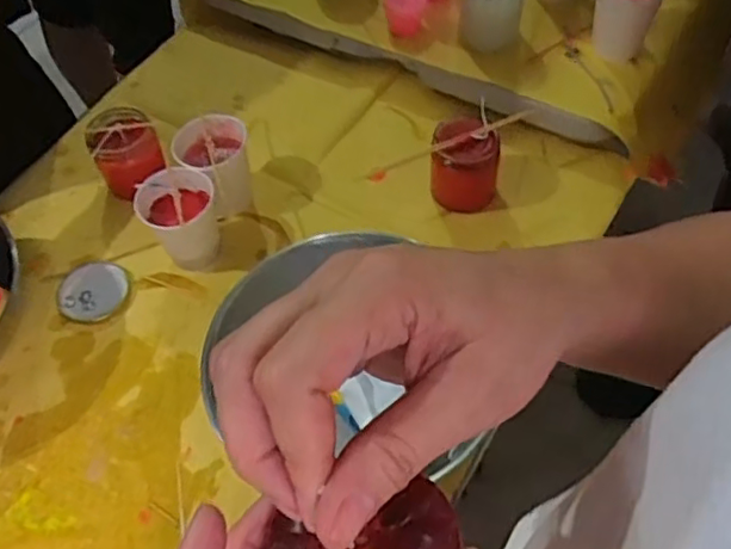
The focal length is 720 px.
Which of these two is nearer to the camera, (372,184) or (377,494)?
(377,494)

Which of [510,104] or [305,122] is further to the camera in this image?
[305,122]

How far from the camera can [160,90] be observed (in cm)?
87.8

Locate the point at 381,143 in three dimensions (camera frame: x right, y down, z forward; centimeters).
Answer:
(1.7, -14.6, 81.2)

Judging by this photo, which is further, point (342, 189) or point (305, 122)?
point (305, 122)

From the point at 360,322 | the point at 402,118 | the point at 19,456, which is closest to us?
the point at 360,322

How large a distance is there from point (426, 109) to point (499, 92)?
94 mm

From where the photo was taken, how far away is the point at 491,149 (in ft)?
2.285

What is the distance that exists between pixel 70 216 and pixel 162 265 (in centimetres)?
12.8

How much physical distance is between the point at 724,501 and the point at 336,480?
0.109m

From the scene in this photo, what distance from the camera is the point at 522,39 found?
0.792 m

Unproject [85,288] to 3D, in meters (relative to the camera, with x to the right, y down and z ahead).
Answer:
(-0.278, 0.014, 0.719)

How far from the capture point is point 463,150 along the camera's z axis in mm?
697

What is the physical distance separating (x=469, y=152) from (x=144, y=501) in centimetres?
42.6

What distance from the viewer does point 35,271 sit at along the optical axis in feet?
2.405

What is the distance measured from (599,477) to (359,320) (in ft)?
0.443

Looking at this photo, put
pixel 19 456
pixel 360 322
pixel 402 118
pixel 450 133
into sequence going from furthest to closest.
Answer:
pixel 402 118 → pixel 450 133 → pixel 19 456 → pixel 360 322

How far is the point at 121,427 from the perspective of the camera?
635 millimetres

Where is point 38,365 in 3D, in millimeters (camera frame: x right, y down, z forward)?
(-307, 86, 682)

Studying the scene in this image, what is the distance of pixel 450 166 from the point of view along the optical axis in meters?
0.700

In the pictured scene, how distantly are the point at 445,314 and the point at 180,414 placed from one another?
0.475 metres

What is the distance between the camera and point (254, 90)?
0.867 meters

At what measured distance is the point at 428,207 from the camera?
74.9 centimetres
